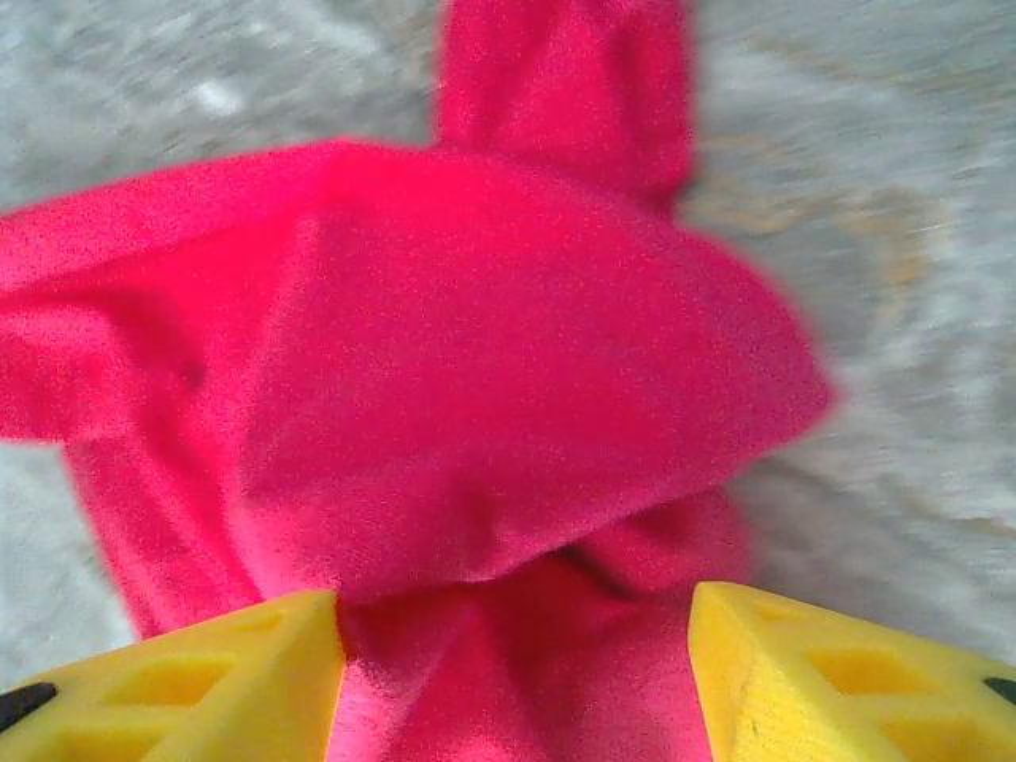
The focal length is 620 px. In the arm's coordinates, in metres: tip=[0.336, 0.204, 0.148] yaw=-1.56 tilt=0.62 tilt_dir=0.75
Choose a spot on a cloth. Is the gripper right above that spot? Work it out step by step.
Cloth: pixel (369, 350)
Going straight down, the gripper lands at: (681, 483)
Error right in the image ≈ -0.073 m
Error up in the image ≈ 0.046 m
Image right, in the arm's axes = (cos(yaw), sin(yaw)) = (cos(-1.56), sin(-1.56)) = (0.011, -1.000)
Image up, in the arm's axes = (-sin(yaw), cos(yaw)) = (1.000, 0.011)
Move = error right × image right + error up × image up = -0.073 × (0.011, -1.000) + 0.046 × (1.000, 0.011) = (0.045, 0.074) m
Target = tip + move = (0.336, 0.204) + (0.045, 0.074) = (0.381, 0.278) m
Length of the move = √(0.045² + 0.074²) = 0.087 m
Lined up (within 0.02 m)? 0.087 ≥ 0.02, so no
